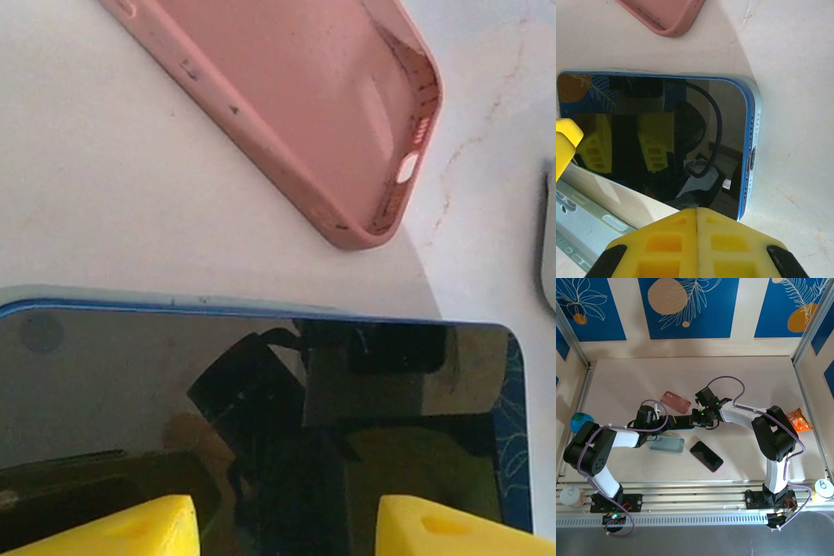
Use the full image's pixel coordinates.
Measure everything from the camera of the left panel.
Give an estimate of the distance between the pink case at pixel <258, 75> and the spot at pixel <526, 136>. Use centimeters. 14.7 centimeters
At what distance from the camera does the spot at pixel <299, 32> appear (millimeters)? 156 millimeters
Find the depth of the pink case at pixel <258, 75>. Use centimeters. 14.3 centimeters
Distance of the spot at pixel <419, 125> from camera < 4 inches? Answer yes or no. no
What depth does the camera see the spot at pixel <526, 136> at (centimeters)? 24.6 centimeters
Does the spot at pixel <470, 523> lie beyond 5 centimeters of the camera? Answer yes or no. yes
